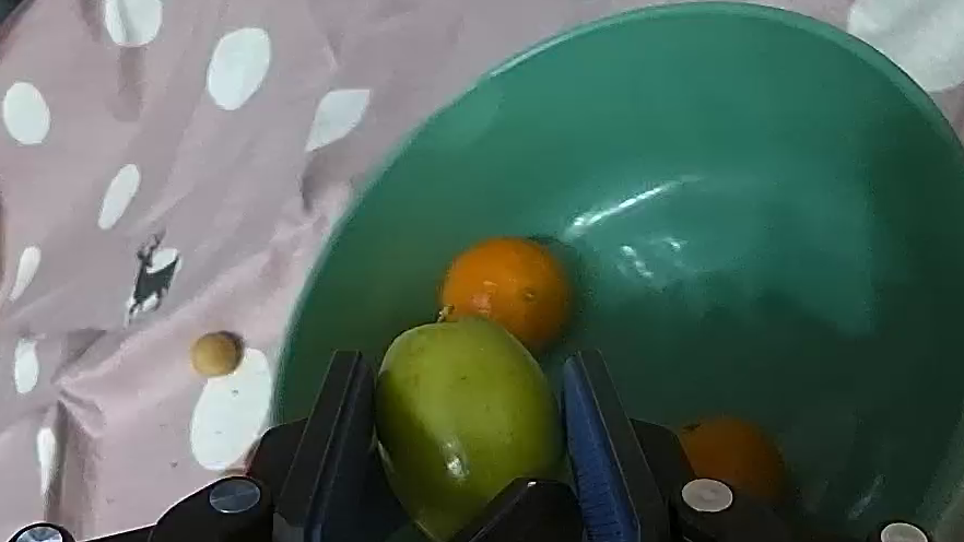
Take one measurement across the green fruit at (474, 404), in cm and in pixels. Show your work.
Actual span: about 3.3 cm
Edge pixels: (384, 462), (538, 365)
Span in the image = sqrt((538 - 384)^2 + (462 - 365)^2) = 182 px
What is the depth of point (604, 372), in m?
0.11
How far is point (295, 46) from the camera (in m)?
0.50
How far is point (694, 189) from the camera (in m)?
0.24
